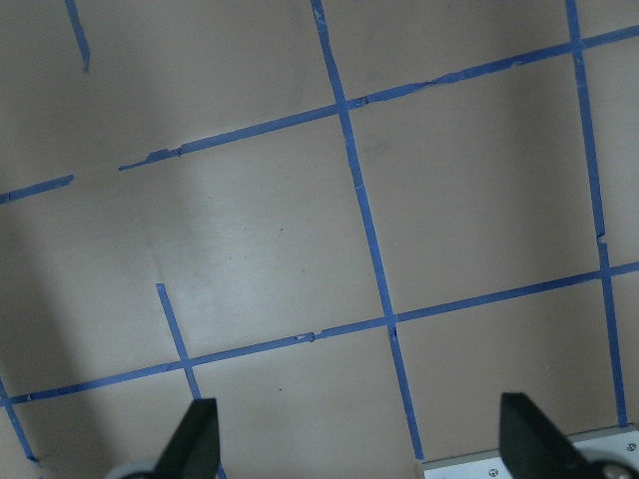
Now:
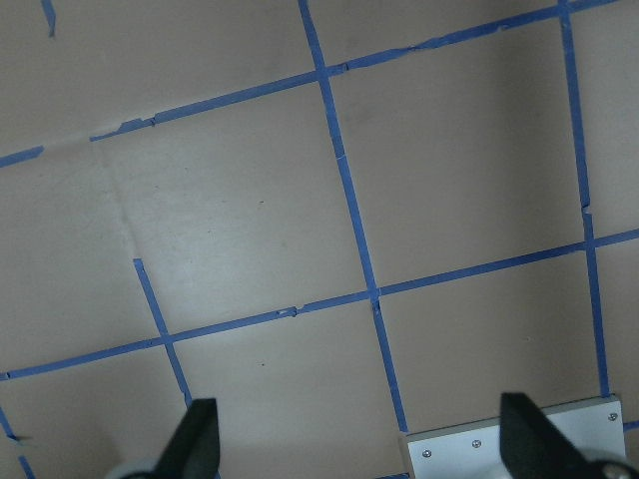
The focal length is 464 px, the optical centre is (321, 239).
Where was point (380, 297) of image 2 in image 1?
[397, 324]
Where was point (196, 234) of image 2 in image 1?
[217, 259]
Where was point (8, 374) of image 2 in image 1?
[31, 396]
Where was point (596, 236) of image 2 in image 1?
[611, 264]
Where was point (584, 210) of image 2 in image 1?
[599, 239]
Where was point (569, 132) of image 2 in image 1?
[583, 163]
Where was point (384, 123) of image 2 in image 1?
[402, 154]
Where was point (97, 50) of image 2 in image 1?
[128, 84]
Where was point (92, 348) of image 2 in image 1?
[113, 371]
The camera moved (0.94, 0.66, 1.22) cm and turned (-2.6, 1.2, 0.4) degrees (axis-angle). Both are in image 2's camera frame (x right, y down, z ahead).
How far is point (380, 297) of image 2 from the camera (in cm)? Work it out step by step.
In image 1: (397, 324)
Lens distortion: small
Corrected for the turn = (397, 324) rotated by (2.6, -1.2, -0.4) degrees = (387, 302)
Parallax in x = 387 − 380 = 7 px, too small to triangulate
Estimated depth ≈ 51.9 cm
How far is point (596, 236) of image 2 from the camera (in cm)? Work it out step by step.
In image 1: (611, 264)
Lens distortion: small
Corrected for the turn = (611, 264) rotated by (2.6, -1.2, -0.4) degrees = (597, 241)
Parallax in y = 241 − 236 = 5 px, too small to triangulate
Estimated depth ≈ 49.4 cm
